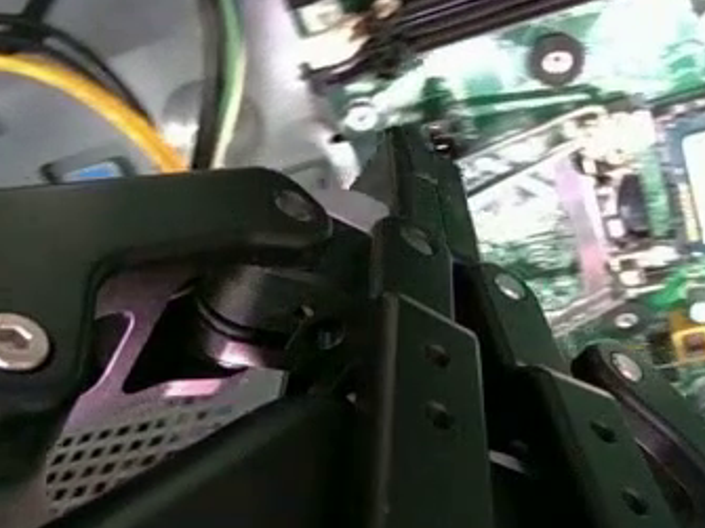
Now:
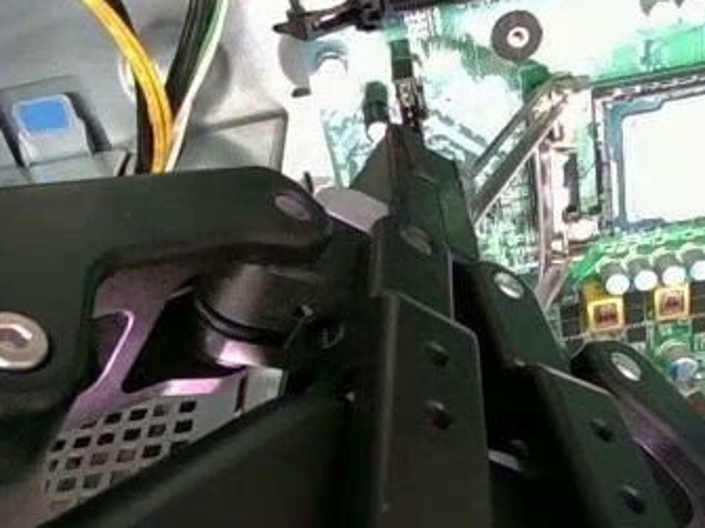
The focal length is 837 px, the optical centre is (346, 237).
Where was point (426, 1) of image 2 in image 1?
[447, 38]
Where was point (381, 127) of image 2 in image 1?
hidden
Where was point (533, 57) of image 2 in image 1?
[578, 81]
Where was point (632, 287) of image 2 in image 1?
out of view
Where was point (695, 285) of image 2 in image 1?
out of view
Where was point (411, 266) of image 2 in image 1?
on the gripper
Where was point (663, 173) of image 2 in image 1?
out of view
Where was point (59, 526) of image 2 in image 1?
on the gripper
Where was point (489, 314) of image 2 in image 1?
on the gripper
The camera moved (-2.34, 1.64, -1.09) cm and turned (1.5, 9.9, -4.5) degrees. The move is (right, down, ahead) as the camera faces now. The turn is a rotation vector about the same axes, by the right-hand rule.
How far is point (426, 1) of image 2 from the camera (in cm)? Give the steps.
Same point in image 1: (447, 38)
Lens distortion: small
Corrected for the turn = (447, 38) rotated by (-1.5, -9.9, 4.5) degrees = (316, 65)
Parallax in x = 316 - 426 = -110 px
Pixels from centre = 316 - 346 = -30 px
Depth = (focal length × move right - pixels from centre × move ahead) / parallax = (837 × (-2.34) - (-30) × (-1.09)) / (-110) = (-1958.58 - 32.7) / (-110) = -1991.28 / (-110) = 18.1 cm
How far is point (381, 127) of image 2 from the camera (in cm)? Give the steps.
Same point in image 1: hidden, so can't triangulate
Depth by eye ≈ 20.3 cm
